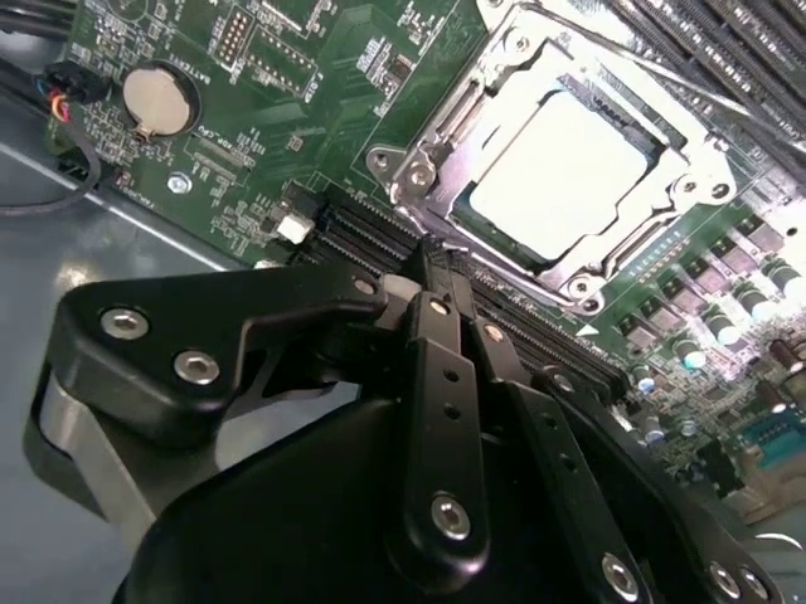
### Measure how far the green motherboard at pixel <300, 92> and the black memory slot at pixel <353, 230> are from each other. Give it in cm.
4.7 centimetres.

